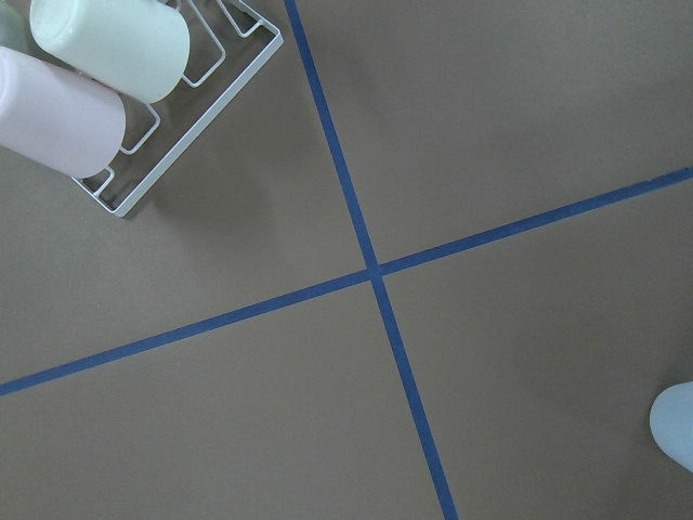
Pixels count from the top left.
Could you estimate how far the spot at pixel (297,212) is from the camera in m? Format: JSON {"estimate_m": 0.438}
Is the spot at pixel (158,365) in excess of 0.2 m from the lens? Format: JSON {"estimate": true}
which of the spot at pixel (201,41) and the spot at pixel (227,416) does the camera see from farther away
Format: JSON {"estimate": "spot at pixel (201,41)"}
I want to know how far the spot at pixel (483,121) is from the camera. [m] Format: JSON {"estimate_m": 0.432}
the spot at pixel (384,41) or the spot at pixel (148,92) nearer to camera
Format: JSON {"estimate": "spot at pixel (148,92)"}
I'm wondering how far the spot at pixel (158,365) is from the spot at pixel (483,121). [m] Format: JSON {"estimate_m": 0.347}
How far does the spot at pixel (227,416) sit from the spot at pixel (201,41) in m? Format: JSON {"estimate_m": 0.343}
